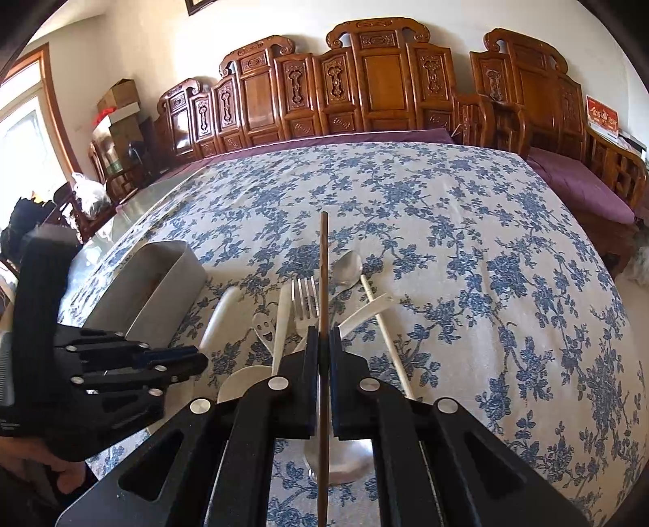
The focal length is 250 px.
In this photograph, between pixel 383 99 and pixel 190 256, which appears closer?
pixel 190 256

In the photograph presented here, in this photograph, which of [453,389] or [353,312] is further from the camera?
[353,312]

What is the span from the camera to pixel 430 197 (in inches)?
13.34

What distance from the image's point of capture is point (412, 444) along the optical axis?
0.168 feet

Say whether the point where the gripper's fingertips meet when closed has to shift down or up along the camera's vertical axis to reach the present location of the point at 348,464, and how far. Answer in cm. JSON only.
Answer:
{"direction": "down", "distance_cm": 8.7}

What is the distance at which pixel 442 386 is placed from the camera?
156mm

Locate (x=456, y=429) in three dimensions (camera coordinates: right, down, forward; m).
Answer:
(0.039, 0.046, 0.055)

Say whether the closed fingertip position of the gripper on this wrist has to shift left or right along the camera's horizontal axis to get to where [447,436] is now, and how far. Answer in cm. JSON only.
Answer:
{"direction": "right", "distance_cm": 3.4}

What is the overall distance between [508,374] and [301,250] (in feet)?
0.84

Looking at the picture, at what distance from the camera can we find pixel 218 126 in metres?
1.32

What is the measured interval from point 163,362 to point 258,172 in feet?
1.69

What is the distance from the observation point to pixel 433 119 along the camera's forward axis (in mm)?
945

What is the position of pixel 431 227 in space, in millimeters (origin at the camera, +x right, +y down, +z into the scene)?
(135, -57, 287)

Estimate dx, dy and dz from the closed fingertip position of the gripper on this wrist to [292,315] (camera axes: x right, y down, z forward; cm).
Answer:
(-3.0, 0.3, 10.1)

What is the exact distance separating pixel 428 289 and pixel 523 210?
0.24m

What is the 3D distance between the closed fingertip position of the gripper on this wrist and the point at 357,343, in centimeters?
7.7

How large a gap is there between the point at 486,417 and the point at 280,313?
19.7cm

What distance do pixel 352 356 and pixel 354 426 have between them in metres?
0.04

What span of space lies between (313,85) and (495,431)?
4.713ft

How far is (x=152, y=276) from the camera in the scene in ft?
1.03

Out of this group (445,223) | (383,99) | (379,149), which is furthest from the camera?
(383,99)

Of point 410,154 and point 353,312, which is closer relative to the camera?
point 353,312

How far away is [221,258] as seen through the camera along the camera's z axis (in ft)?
1.06

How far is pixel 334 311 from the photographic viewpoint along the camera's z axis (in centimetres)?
22.7

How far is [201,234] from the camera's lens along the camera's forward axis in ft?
1.27

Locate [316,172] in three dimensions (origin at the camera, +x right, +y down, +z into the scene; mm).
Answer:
(-13, -204, 475)

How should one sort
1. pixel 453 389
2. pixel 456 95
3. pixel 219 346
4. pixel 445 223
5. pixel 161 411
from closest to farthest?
1. pixel 161 411
2. pixel 453 389
3. pixel 219 346
4. pixel 445 223
5. pixel 456 95
